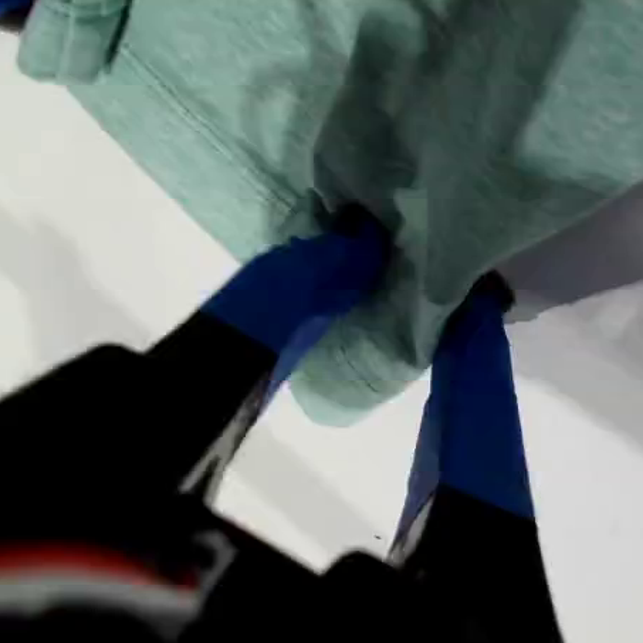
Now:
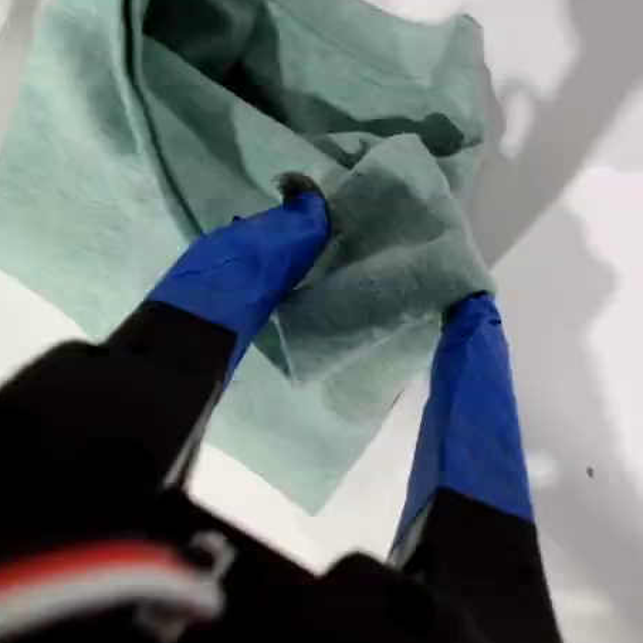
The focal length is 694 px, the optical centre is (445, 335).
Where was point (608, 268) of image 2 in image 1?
out of view
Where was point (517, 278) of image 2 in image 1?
out of view
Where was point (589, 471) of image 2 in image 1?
out of view
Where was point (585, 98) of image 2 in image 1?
out of view
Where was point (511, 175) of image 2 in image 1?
out of view
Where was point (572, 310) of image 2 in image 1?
out of view
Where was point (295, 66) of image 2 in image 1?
out of view
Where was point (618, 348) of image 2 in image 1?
out of view
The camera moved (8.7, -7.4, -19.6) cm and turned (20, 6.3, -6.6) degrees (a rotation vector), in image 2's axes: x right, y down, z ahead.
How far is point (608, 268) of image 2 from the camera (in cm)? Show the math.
Match in image 1: out of view, so can't triangulate
Depth ≈ 20.8 cm
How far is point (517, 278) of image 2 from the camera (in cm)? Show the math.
Match in image 1: out of view, so can't triangulate
Depth ≈ 22.1 cm
